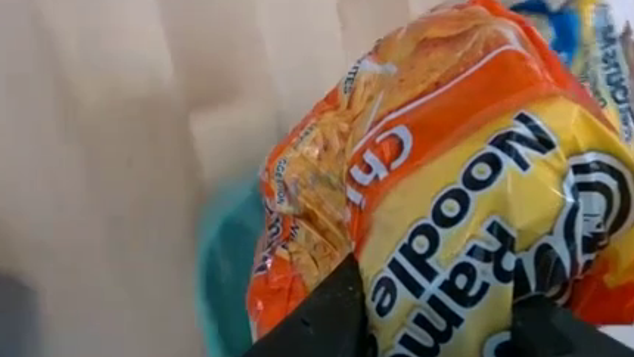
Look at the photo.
the orange-and-yellow Maruchan packet at column 479, row 185 depth from viewpoint:
7.2cm
the spot at pixel column 339, row 331 camera range:
6.8cm
d(the orange-and-yellow Maruchan packet at column 479, row 185, the teal tray at column 216, row 264):
22.4cm
the teal tray at column 216, row 264 camera range:
27.5cm
viewer distance to the spot at pixel column 350, row 170:
9.7cm
the spot at pixel column 416, row 325 → the spot at pixel column 339, row 331 length:
1.3cm
line length the spot at pixel column 146, row 87 to the spot at pixel column 432, row 275:
20.8cm
